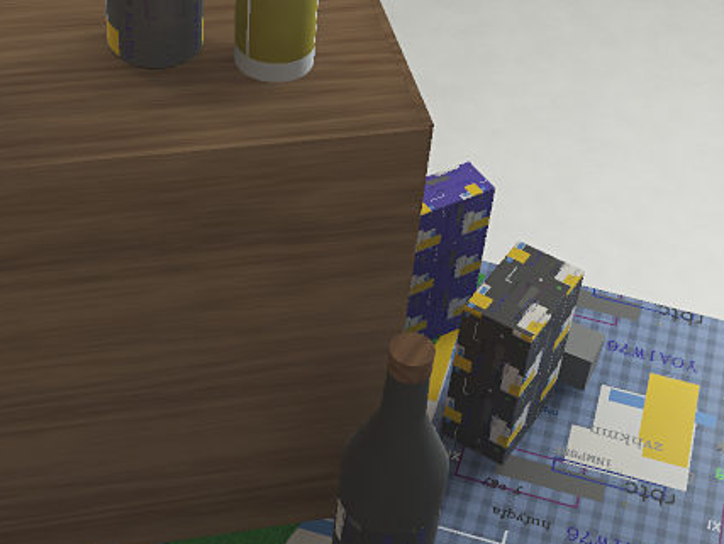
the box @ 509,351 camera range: 1.2 metres.
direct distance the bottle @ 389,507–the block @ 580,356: 0.4 metres.
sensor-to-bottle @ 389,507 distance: 1.0 metres.
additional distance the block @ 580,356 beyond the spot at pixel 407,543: 0.3 metres.
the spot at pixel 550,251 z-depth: 2.5 metres.
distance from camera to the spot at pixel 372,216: 1.0 metres.
